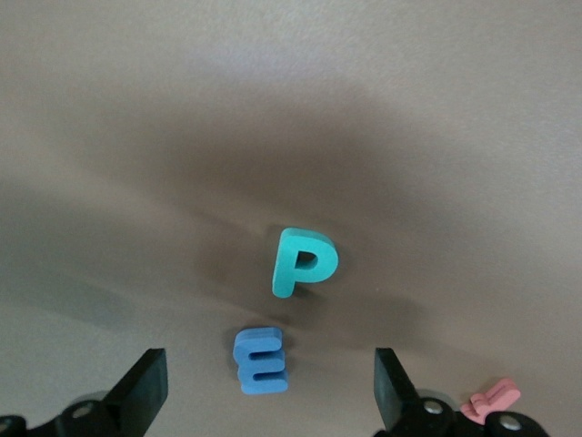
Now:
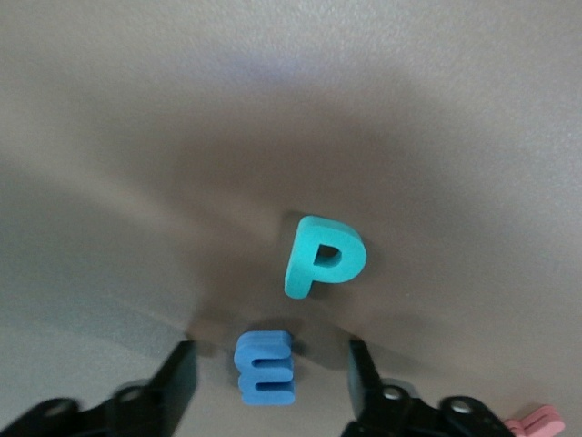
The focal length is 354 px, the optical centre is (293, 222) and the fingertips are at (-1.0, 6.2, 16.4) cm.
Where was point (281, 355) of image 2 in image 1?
[273, 348]
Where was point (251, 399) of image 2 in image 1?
[250, 388]
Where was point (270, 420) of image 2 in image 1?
[268, 407]
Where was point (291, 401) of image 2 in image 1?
[285, 389]
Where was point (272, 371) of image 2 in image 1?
[266, 363]
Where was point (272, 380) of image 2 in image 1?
[267, 370]
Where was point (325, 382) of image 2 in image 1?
[313, 370]
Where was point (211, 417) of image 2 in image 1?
[215, 408]
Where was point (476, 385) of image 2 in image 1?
[444, 364]
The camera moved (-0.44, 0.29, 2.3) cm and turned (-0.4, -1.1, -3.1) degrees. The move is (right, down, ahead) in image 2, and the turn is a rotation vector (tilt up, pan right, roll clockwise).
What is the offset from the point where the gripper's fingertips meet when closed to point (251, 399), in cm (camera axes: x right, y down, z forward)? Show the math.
Same point in image 1: (250, 388)
Lens distortion: small
Corrected for the turn = (250, 388) rotated by (0.4, 1.1, 3.1) degrees = (248, 382)
Shift in y = 382 − 399 = -17 px
Pixels from centre = 382 − 222 = 160 px
Depth = (focal length × move down − pixels from centre × move ahead) / shift = (354 × 0.29 − 160 × 2.3) / (-17) = (102.66 − 368) / (-17) = -265.34 / (-17) = 15.6 cm
Right of the camera = (x − centre x) × depth / focal length = (251 − 293) × 15.6 / 354 = -1.9 cm
Down from the camera = (y − centre y) × depth / focal length = (399 − 222) × 15.6 / 354 = 7.8 cm
Offset = (right, down, depth) − fingertips = (-1.9, 7.8, 15.6) − (-1.0, 6.2, 16.4) = (-0.9, 1.6, -0.8) cm
Would the fingertips close on that exact spot? maybe
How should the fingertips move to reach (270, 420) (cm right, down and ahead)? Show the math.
Same point in image 1: (268, 407)
Lens distortion: small
Corrected for the turn = (268, 407) rotated by (0.4, 1.1, 3.1) degrees = (265, 402)
Shift in y = 402 − 420 = -18 px
Pixels from centre = 402 − 222 = 180 px
Depth = (focal length × move down − pixels from centre × move ahead) / shift = (354 × 0.29 − 180 × 2.3) / (-18) = (102.66 − 414) / (-18) = -311.34 / (-18) = 17.3 cm
Right of the camera = (x − centre x) × depth / focal length = (270 − 293) × 17.3 / 354 = -1.1 cm
Down from the camera = (y − centre y) × depth / focal length = (420 − 222) × 17.3 / 354 = 9.7 cm
Offset = (right, down, depth) − fingertips = (-1.1, 9.7, 17.3) − (-1.0, 6.2, 16.4) = (-0.1, 3.5, 0.9) cm
Would the fingertips close on that exact spot? no
